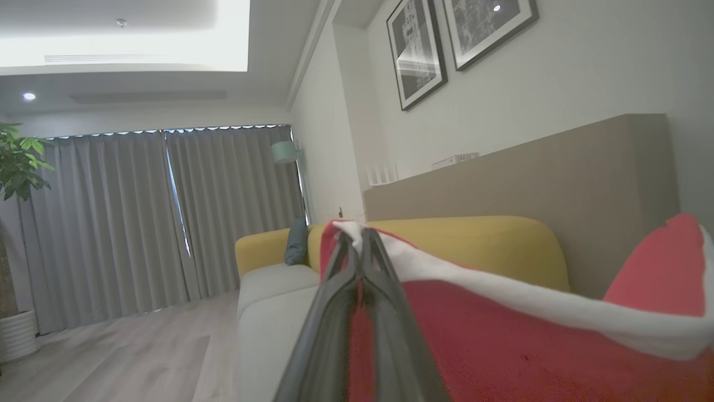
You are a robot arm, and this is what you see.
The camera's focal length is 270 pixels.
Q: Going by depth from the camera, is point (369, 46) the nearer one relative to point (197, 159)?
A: Yes
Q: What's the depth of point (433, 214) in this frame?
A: 1.29 metres
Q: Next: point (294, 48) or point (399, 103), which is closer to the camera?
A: Point (399, 103)
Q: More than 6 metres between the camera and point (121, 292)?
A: No
